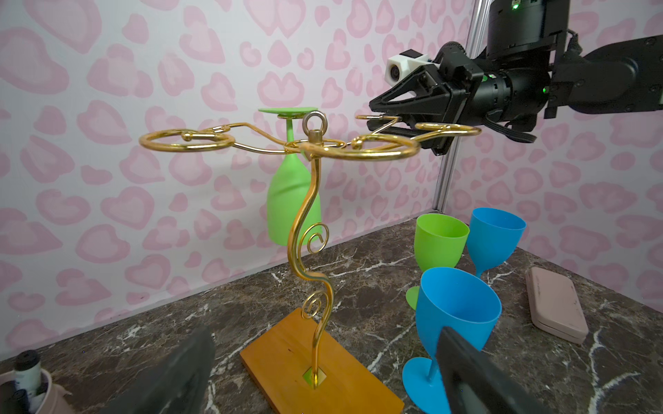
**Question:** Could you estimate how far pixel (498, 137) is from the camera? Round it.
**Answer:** Roughly 28 inches.

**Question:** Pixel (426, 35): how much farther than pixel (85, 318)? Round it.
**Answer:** Roughly 7 inches.

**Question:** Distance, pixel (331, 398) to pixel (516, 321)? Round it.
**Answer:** Roughly 15 inches.

